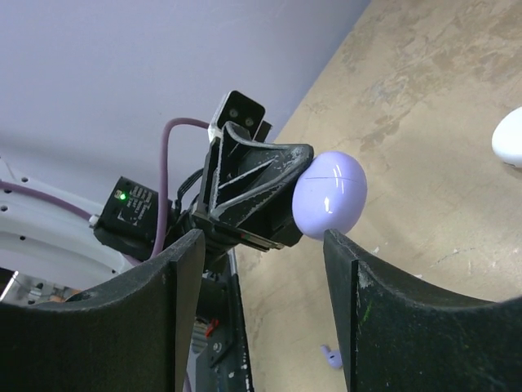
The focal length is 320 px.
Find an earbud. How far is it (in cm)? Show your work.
Position in the image: (332, 355)
Endpoints: (326, 345), (340, 368)
Span in the image = √((340 - 326)² + (368 - 345)²) = 27 px
True span ≈ 2.6 cm
Distance = focal length · true span / span in the image = 320 · 2.6 / 27 = 30.8 cm
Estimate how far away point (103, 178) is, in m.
0.713
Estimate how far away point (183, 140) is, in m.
0.691
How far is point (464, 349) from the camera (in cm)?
4.9
